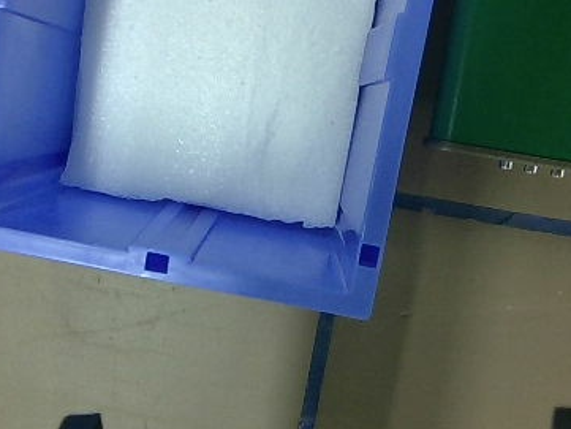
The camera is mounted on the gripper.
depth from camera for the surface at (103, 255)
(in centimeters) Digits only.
33.7
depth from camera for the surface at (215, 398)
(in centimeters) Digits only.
49.2
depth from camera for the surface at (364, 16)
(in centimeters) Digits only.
42.2
